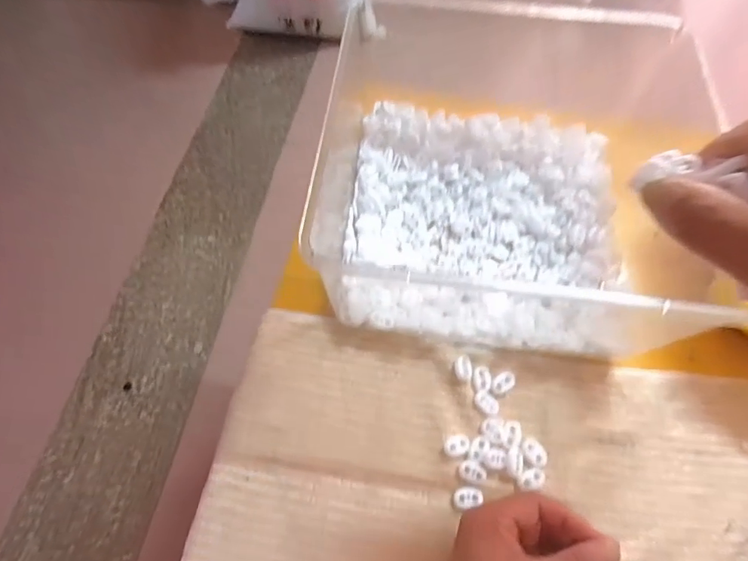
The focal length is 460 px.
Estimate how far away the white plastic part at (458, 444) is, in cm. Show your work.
Edges: (443, 446), (470, 446)
Actual size ≈ 2.2 cm
Apparent size = 470 − 443 = 27 px
Distance from the camera = focal length × actual size / apparent size = 460 × 2.2 / 27 = 37.5 cm
